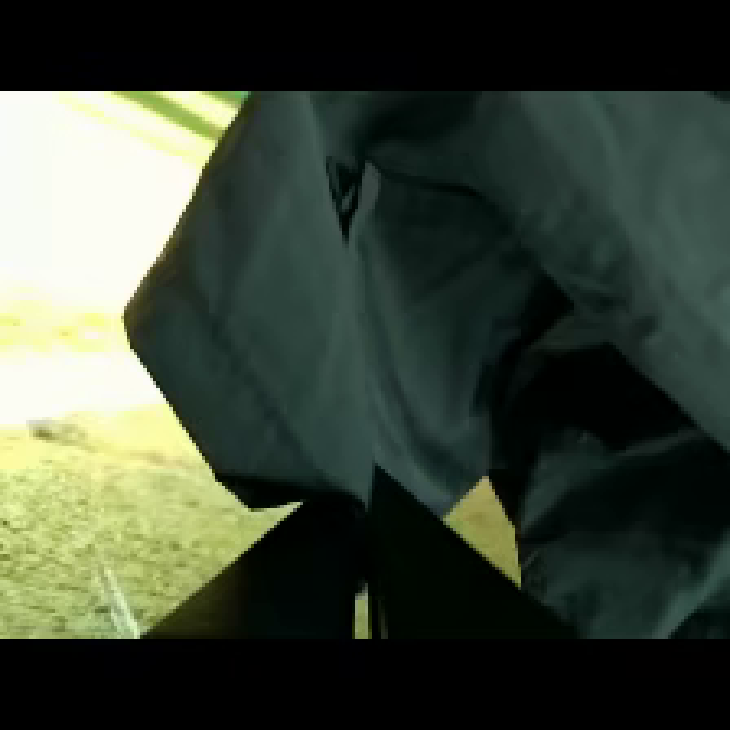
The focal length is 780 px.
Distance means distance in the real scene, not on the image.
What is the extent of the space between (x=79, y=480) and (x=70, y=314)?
4.4 centimetres

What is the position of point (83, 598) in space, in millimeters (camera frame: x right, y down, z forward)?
(-70, 60, 213)

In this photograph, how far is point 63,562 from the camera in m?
0.21

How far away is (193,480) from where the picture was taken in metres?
0.22

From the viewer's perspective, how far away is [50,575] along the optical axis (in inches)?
8.14

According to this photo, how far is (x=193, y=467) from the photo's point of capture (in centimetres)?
21.8

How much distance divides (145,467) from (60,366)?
37mm

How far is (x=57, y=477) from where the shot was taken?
199 millimetres

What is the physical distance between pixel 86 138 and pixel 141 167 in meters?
0.01

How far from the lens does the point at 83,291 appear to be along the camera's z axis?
0.615ft

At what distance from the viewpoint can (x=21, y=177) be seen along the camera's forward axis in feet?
0.57

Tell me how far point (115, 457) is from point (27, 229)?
2.46 inches

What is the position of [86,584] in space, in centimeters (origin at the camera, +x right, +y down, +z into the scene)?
(-6.9, 5.6, 21.3)

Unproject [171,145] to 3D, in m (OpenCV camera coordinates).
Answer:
(-0.040, -0.055, 0.185)

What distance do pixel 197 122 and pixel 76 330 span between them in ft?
0.19

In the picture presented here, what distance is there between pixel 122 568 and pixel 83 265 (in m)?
0.09

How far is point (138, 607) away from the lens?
8.77 inches

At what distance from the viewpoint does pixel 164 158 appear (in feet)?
0.61
